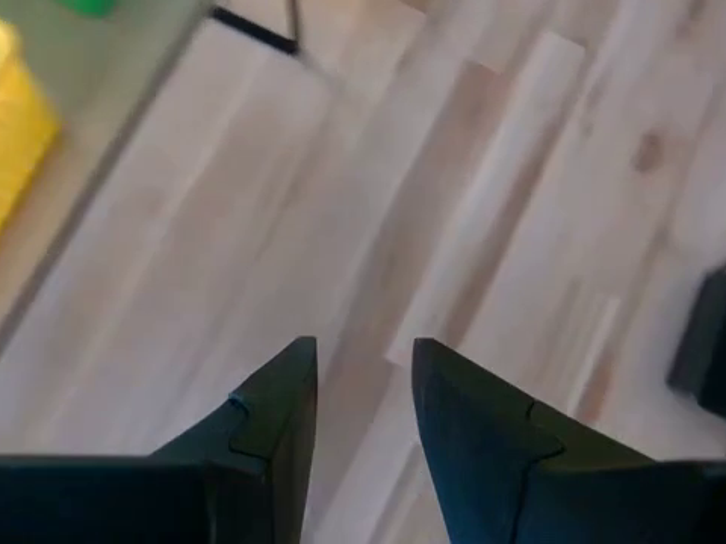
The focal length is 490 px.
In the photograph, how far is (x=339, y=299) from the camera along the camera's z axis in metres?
0.34

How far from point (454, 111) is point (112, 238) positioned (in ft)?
0.88

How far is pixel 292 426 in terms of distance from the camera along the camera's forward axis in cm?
6.8

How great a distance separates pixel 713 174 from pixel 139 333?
432 millimetres

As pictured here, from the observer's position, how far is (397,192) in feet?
1.18

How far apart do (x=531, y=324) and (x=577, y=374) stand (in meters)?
0.05

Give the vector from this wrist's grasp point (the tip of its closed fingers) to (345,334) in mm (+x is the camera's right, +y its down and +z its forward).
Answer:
(-15, 24, 230)

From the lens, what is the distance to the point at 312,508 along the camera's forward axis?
0.32 m

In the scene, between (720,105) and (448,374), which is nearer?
(448,374)

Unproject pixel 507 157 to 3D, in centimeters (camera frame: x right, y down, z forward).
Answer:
(10.6, -8.4, 36.9)

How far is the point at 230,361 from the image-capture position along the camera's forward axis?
33.1 cm

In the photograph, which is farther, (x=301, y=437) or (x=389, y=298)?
(x=389, y=298)

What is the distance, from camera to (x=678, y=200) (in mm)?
373

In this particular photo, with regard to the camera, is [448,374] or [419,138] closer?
[448,374]

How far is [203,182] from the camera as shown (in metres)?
0.35

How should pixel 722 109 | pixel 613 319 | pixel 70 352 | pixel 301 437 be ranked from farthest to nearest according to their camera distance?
pixel 722 109 > pixel 613 319 > pixel 70 352 > pixel 301 437

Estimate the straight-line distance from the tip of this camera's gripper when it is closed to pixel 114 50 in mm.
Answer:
187

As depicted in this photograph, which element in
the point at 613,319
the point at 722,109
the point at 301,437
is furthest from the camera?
the point at 722,109

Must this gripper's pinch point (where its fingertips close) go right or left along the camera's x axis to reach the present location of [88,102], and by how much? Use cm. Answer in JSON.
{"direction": "left", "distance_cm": 12.0}

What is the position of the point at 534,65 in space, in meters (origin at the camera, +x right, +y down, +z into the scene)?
(0.130, -0.157, 0.383)

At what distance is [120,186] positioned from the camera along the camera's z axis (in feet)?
1.13

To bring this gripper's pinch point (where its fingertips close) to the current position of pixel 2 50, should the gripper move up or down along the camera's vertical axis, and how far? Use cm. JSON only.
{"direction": "up", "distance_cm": 8.9}

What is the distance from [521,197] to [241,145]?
0.21 meters

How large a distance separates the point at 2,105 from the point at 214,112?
0.705 ft

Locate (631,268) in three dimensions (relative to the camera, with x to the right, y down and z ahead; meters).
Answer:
(0.191, -0.003, 0.362)

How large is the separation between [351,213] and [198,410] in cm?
17.3

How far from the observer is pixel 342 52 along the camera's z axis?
0.37 metres
